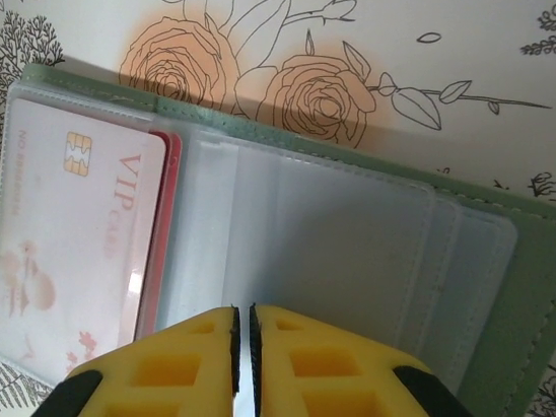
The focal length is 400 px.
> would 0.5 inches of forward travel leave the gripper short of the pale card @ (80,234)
Yes
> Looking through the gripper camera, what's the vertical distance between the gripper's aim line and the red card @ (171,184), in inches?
Looks like 1.0 inches up.
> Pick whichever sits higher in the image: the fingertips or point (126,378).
The fingertips are higher in the image.
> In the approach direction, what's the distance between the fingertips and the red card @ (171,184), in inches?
0.9 inches more.
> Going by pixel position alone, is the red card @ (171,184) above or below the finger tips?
The red card @ (171,184) appears above the finger tips in the photo.
